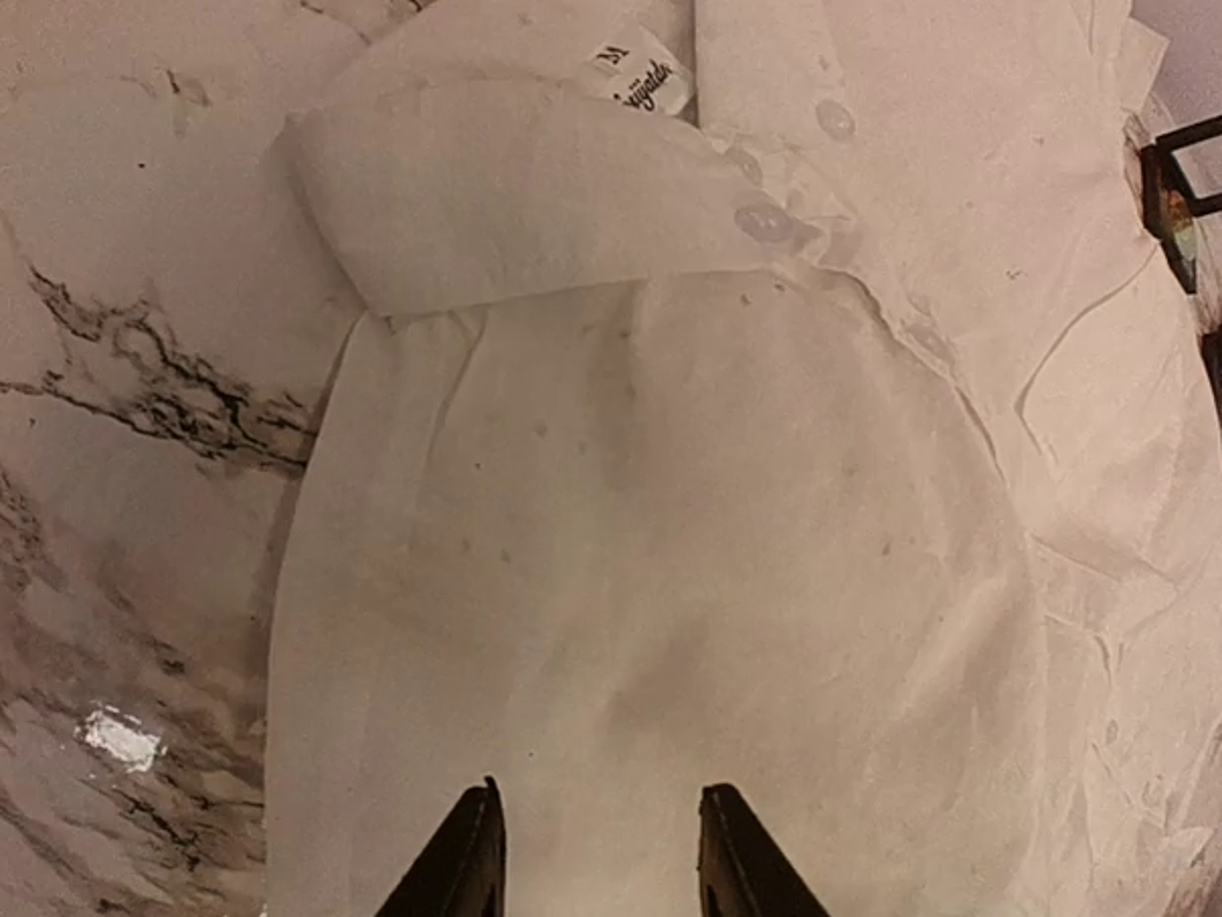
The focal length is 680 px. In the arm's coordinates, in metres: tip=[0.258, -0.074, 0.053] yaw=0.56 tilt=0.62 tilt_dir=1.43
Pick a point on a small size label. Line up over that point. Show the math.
Small size label: at (634, 71)
Spot straight below the gripper: (507, 721)
Offset right in the image ≈ 0.033 m
Offset up in the image ≈ 0.153 m
Image right, in the arm's axes = (cos(yaw), sin(yaw)) = (cos(0.56), sin(0.56)) = (0.847, 0.531)
Image up, in the arm's axes = (-sin(yaw), cos(yaw)) = (-0.531, 0.847)
Move = offset right × image right + offset up × image up = 0.033 × (0.847, 0.531) + 0.153 × (-0.531, 0.847) = (-0.053, 0.147) m
New position = tip + move = (0.258, -0.074) + (-0.053, 0.147) = (0.205, 0.073) m
Length of the move = √((-0.053)² + 0.147²) = 0.156 m
Already lined up (within 0.02 m)? 0.156 ≥ 0.02, so no
